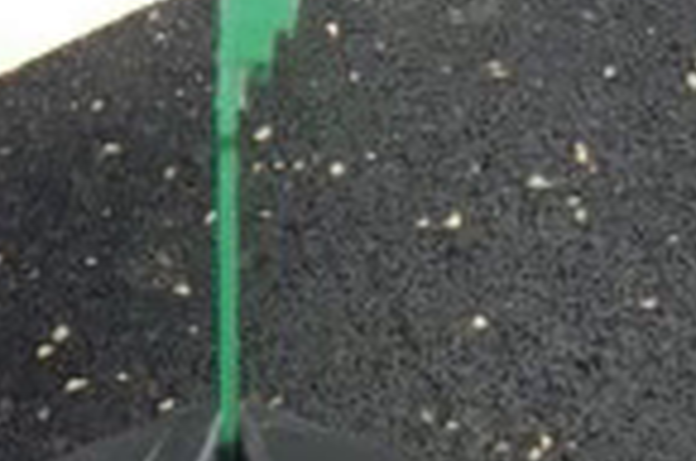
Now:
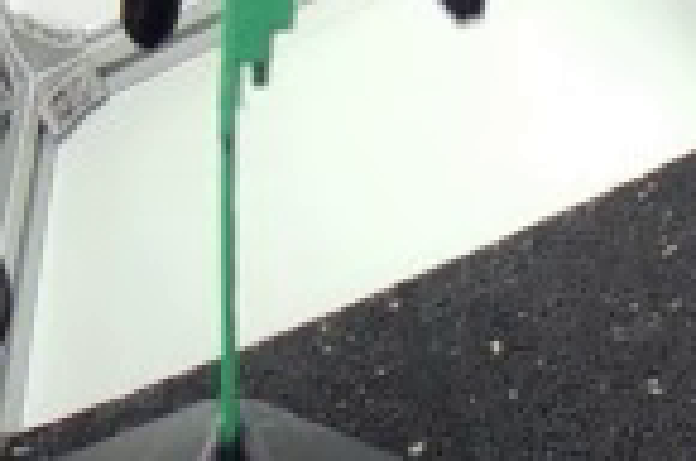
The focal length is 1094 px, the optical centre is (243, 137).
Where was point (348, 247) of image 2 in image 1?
out of view
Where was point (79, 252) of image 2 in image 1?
out of view
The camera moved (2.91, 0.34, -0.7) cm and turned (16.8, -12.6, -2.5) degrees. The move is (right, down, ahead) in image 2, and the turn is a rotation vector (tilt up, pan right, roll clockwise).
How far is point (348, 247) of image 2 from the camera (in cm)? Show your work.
In image 1: out of view, so can't triangulate
Estimated depth ≈ 53.2 cm
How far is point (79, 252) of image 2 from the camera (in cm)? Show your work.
In image 1: out of view, so can't triangulate
Estimated depth ≈ 64.5 cm
